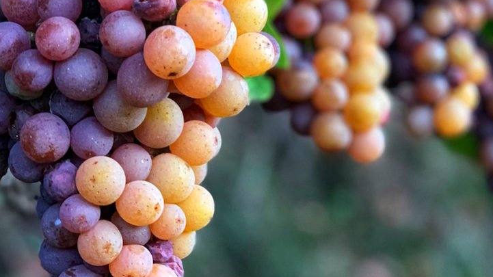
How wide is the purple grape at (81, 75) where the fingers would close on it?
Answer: 0.014 meters
